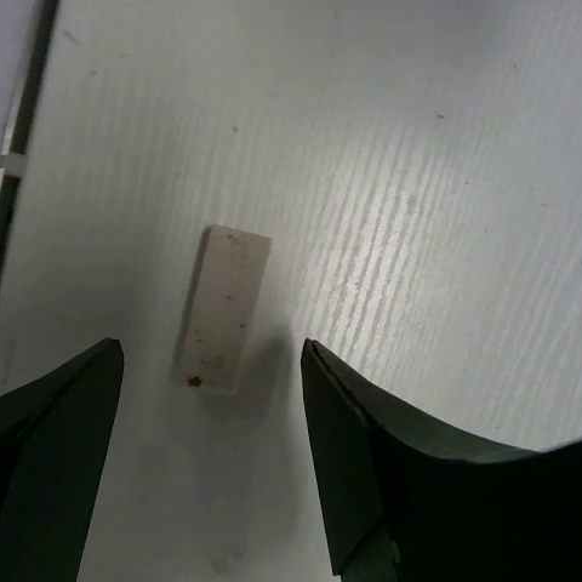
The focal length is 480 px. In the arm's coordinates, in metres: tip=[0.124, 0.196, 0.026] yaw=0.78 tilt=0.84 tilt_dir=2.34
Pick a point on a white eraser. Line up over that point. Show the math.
White eraser: at (232, 272)
Going straight down, the gripper lands at: (211, 344)
Offset right in the picture ≈ 0.008 m
Offset up in the picture ≈ 0.025 m
Picture right, in the arm's axes = (cos(yaw), sin(yaw)) = (cos(0.78), sin(0.78)) = (0.711, 0.703)
Picture up, in the arm's axes = (-sin(yaw), cos(yaw)) = (-0.703, 0.711)
Move = offset right × picture right + offset up × picture up = 0.008 × (0.711, 0.703) + 0.025 × (-0.703, 0.711) = (-0.012, 0.023) m
Goal = tip + move = (0.124, 0.196) + (-0.012, 0.023) = (0.112, 0.219) m
Length of the move = √((-0.012)² + 0.023²) = 0.026 m
Lined up already (within 0.02 m)? 0.026 ≥ 0.02, so no
